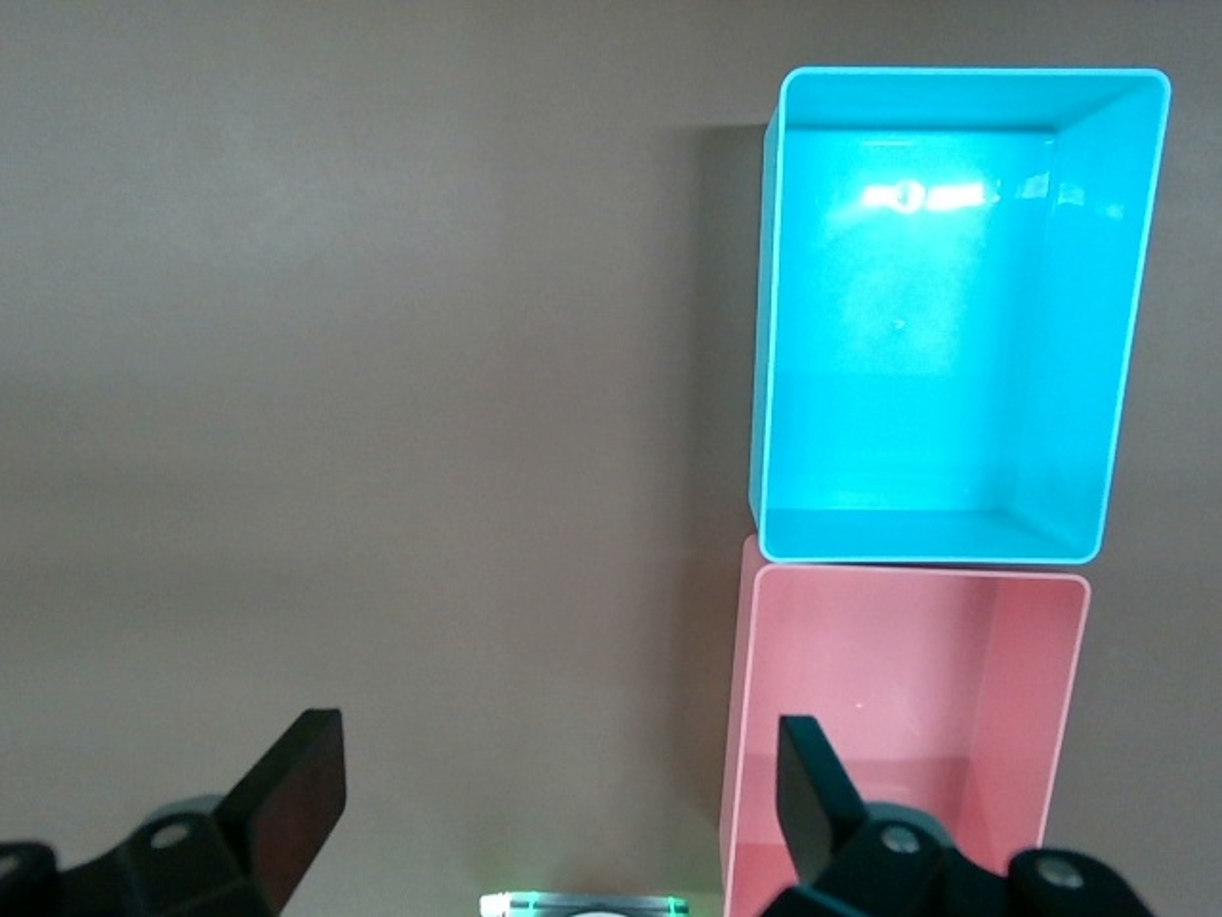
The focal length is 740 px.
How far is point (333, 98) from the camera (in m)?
0.55
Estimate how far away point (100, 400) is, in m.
0.60
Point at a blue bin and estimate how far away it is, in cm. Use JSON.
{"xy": [957, 220], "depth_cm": 56.6}
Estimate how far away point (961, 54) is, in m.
0.54
